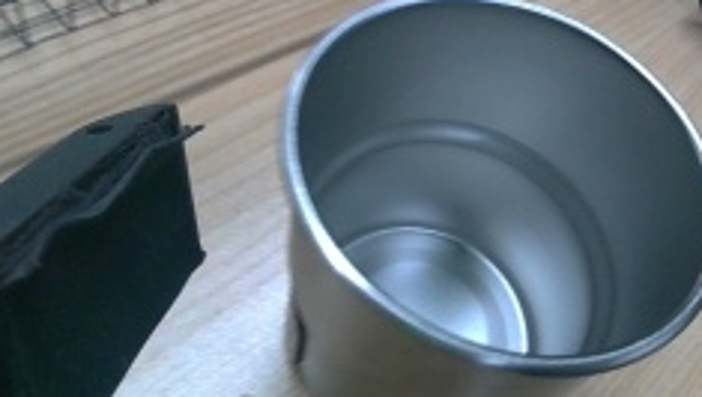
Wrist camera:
**Is the separation between the spot at pixel [398, 317] and the camera under 7.8 inches?**
yes

**Which is nearer to us in this shot, the spot at pixel [386, 10] or the spot at pixel [79, 88]?**
the spot at pixel [386, 10]

**Please identify which of the spot at pixel [652, 10] and the spot at pixel [685, 297] is nearest the camera.**
the spot at pixel [685, 297]

